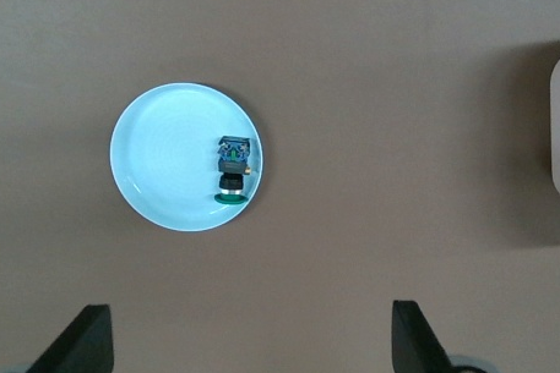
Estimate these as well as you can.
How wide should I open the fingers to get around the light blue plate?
7.1 in
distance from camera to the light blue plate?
22.7 in
